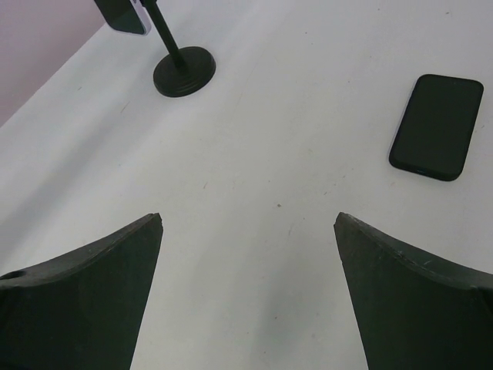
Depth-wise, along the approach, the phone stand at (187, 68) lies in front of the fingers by 39.5 centimeters.
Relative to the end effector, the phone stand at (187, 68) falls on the left.
